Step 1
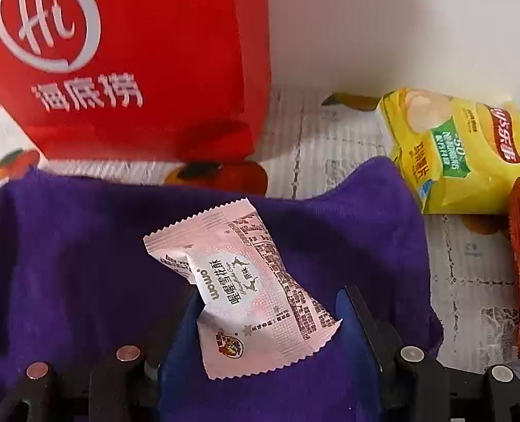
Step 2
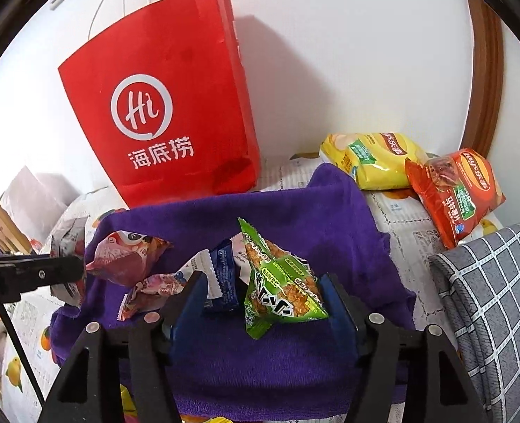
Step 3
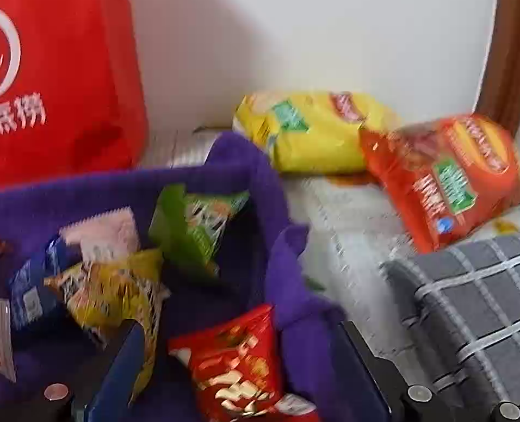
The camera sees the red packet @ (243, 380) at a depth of 12 centimeters.
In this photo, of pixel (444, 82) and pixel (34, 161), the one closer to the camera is pixel (34, 161).
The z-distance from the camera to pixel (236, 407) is 11 centimeters.
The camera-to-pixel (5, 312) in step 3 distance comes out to 11 centimeters.
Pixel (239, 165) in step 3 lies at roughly 24 centimeters from the camera.
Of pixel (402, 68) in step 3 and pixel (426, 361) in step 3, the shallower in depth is pixel (426, 361) in step 3.
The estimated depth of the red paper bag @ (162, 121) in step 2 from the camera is 21 centimeters.
